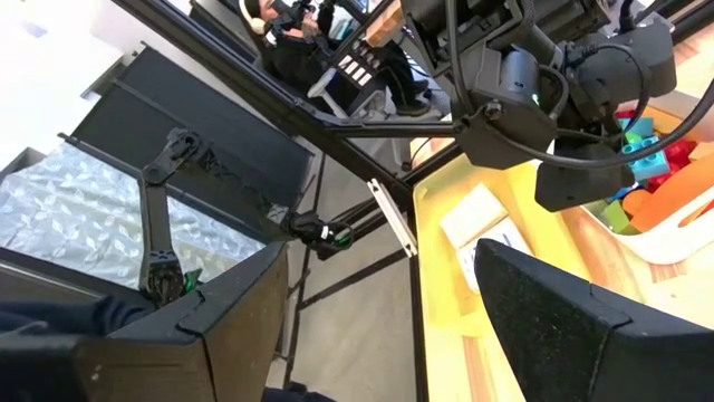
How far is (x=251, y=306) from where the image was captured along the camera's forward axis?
0.251 ft

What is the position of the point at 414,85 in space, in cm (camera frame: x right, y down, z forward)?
(34.4, -65.8, 211.5)

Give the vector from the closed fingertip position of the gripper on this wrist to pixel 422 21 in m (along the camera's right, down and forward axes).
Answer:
(0.040, -0.151, 0.162)

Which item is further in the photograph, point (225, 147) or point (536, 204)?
point (225, 147)

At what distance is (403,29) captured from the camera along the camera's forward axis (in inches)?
60.01

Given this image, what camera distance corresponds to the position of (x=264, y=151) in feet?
10.82

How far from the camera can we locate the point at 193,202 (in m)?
2.78

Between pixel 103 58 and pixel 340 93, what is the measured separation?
9.507ft

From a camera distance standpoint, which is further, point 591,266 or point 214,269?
point 214,269

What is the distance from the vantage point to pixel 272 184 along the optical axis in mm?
3224

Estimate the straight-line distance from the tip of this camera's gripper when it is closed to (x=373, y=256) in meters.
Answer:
2.12

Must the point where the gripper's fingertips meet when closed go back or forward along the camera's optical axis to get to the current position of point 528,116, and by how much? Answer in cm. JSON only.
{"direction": "forward", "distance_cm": 11.9}

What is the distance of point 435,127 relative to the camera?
0.57 metres

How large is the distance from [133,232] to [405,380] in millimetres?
1775

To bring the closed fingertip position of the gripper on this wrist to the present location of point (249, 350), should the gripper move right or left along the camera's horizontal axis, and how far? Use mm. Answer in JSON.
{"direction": "left", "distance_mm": 33}

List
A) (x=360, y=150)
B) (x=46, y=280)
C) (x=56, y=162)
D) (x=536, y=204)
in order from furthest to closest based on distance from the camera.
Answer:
(x=56, y=162) → (x=46, y=280) → (x=360, y=150) → (x=536, y=204)

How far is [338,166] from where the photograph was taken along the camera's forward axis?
130.48 inches

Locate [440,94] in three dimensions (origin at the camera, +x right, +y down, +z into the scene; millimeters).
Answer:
(494, -606, 2116)

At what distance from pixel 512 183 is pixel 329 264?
6.923 ft

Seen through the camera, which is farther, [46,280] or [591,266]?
[46,280]

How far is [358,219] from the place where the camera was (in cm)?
81.5

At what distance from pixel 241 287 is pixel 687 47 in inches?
23.86

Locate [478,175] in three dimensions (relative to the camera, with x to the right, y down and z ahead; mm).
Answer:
(197, -36, 583)

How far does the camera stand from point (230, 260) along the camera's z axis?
2596 millimetres

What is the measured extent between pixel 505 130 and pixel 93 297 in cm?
209.3

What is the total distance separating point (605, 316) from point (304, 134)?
55.6 cm

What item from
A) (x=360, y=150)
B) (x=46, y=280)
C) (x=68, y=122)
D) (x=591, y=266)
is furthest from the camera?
(x=68, y=122)
